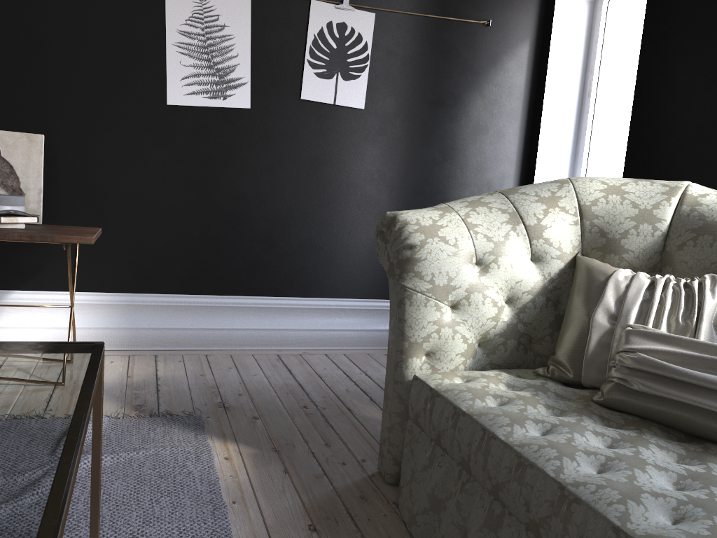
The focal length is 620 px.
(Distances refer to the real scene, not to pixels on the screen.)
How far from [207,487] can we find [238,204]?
2018mm

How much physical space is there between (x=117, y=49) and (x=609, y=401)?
3027mm

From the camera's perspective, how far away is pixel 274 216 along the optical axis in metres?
3.76

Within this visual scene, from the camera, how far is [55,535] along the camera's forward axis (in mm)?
721

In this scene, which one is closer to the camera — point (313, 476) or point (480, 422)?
point (480, 422)

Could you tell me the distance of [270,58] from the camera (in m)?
3.62

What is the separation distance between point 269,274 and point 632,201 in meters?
2.22

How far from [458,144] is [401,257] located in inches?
86.1

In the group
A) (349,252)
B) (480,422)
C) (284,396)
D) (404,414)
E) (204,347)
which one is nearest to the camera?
(480,422)

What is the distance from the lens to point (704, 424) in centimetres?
152

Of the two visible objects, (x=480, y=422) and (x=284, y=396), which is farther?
(x=284, y=396)

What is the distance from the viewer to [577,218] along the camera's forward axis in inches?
88.1

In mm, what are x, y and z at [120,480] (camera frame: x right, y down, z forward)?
(-774, 647, 2022)

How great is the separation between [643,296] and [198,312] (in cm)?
254

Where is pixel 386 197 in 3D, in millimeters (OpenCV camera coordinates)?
(177, -540, 3980)

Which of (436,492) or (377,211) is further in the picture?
(377,211)

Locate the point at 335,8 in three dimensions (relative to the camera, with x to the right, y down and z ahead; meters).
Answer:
(-0.14, -1.61, 3.68)

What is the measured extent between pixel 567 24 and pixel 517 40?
0.34 m

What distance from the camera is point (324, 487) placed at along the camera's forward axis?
210 centimetres

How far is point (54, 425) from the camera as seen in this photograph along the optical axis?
3.37 ft

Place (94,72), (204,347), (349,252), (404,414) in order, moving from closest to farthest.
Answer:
1. (404,414)
2. (94,72)
3. (204,347)
4. (349,252)

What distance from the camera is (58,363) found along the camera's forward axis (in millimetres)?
1360

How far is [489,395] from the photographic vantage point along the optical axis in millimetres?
1805
